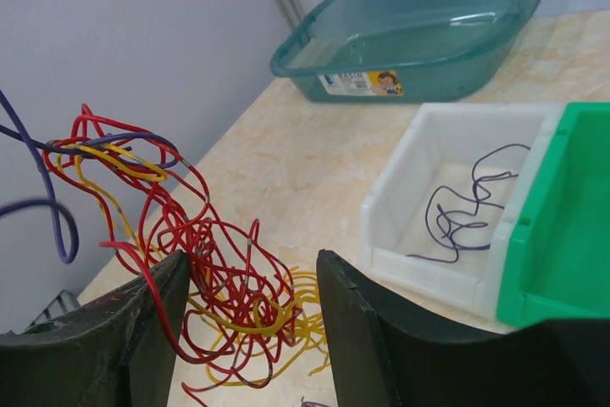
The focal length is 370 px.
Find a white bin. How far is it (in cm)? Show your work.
Position in the image: (457, 131)
Endpoints: (417, 292), (480, 104)
Size in the image = √((480 - 417)² + (292 - 104)²) = 198 px
Real size ≈ 18.5 cm
Depth = focal length × real size / size in the image = 370 × 18.5 / 198 = 34.6 cm
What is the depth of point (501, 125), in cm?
33.4
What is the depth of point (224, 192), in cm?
60.4
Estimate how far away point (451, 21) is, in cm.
57.9
